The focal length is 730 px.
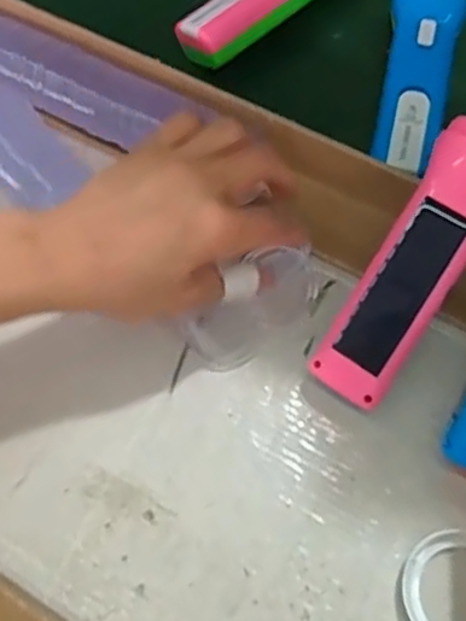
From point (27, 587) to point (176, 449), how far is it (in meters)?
0.098

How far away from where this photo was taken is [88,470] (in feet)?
1.340

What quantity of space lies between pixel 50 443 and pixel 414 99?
302 mm

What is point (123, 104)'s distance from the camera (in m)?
0.446

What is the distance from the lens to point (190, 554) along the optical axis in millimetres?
391

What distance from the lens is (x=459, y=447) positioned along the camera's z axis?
14.25 inches

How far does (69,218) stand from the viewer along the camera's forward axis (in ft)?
1.102

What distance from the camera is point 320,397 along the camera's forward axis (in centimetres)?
41.2

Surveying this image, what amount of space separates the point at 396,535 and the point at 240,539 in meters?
0.078

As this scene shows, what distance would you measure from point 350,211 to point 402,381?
0.103m

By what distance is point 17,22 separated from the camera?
471 mm

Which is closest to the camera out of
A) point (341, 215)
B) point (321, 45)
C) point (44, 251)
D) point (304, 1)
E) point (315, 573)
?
point (44, 251)

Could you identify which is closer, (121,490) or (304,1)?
(121,490)

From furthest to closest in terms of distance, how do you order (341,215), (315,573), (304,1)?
(304,1), (341,215), (315,573)

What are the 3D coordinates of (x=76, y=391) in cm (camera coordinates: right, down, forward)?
(-8.8, 4.3, 42.4)

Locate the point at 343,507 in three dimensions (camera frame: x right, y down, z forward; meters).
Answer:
(0.057, 0.099, 0.392)

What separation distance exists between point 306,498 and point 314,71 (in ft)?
1.205

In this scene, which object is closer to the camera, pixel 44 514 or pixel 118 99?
pixel 44 514

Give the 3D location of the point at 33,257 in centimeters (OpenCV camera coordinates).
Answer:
(-8.8, -2.5, 32.4)

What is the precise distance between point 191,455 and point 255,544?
0.182 feet

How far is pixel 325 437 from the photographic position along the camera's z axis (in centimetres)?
40.4

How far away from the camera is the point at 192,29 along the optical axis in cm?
47.0

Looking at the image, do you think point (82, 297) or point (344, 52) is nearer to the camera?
point (82, 297)
